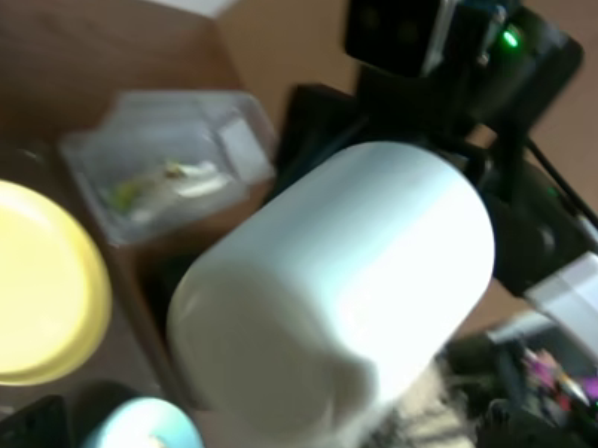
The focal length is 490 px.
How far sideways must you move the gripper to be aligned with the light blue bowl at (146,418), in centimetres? left by 12.5
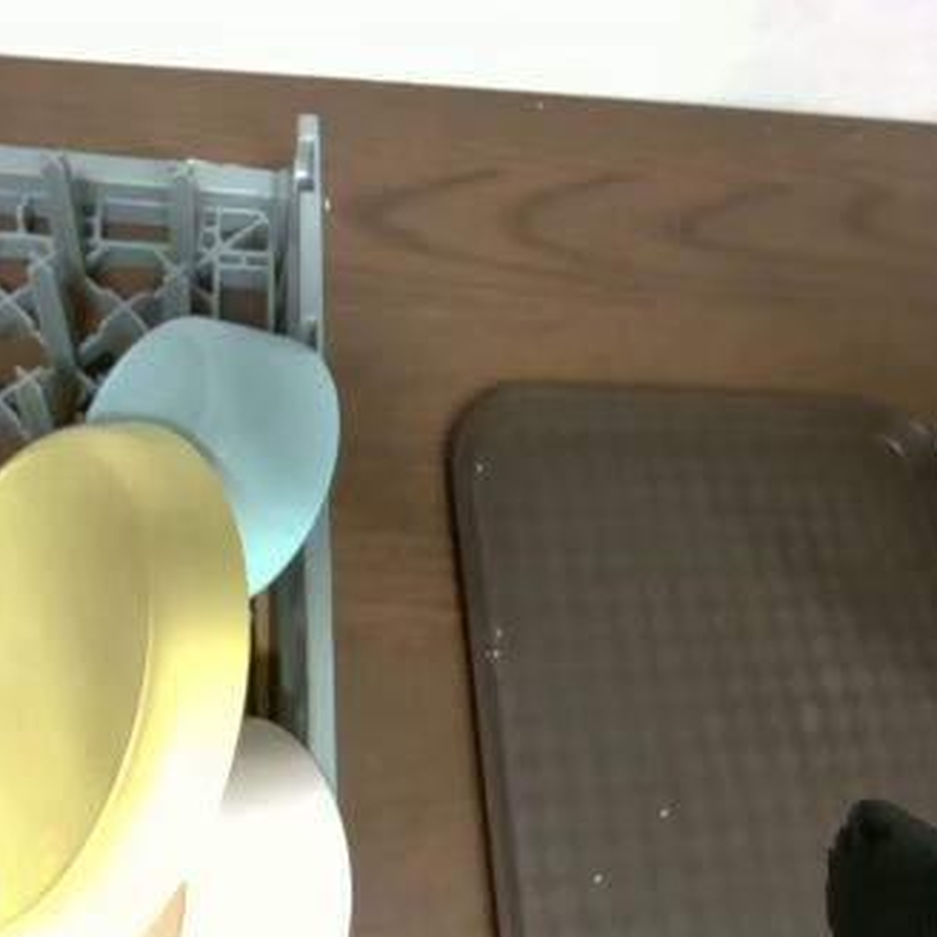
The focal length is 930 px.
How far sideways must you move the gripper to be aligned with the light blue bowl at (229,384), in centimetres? left by 6.5
